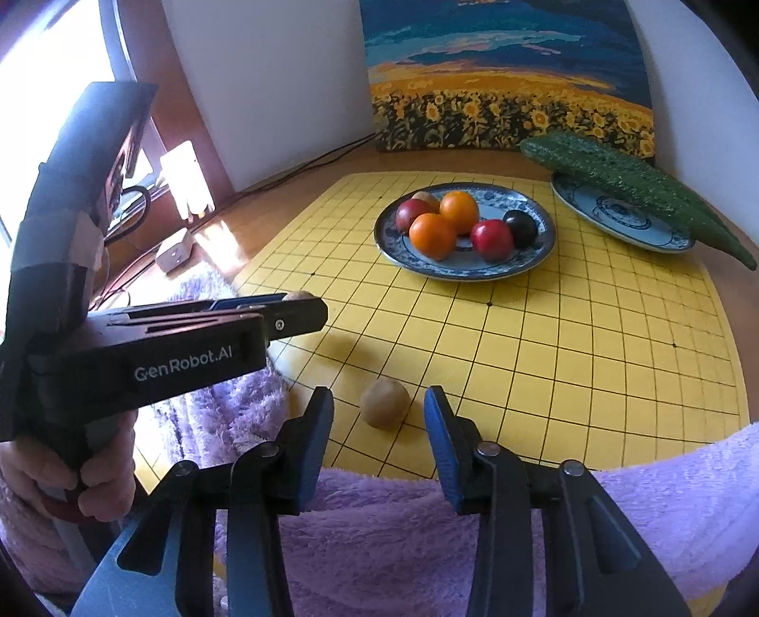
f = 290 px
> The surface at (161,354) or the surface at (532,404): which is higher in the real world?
It's the surface at (161,354).
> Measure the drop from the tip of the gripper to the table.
The drop is 1.9 centimeters.
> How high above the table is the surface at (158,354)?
Its height is 10.0 centimeters.
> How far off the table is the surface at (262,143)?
Its height is 7.2 centimeters.
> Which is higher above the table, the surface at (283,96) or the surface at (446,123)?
It's the surface at (283,96).
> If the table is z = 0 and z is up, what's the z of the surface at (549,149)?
Its height is 5.0 centimeters.
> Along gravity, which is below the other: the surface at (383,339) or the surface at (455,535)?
The surface at (383,339) is lower.
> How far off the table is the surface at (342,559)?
It's 3.1 centimeters up.
